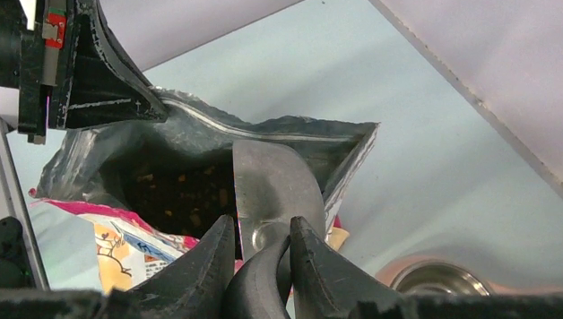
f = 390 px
The grey metal scoop @ (275, 186) is at a depth of 173 mm.
The z-distance from the camera to the spot at (142, 5) is 647 mm.
Relative to the camera, the spot at (380, 107) sits at a depth of 651 mm.
The camera sees the spot at (7, 137) at a depth of 638 mm.
The estimated depth of the spot at (449, 80) from the camera is 679 mm.
Between the spot at (451, 173) and the spot at (281, 275), the nearer to the camera turns out to be the spot at (281, 275).
Measured point to point, the spot at (281, 275) and the grey metal scoop @ (275, 186) are 64 mm apart.
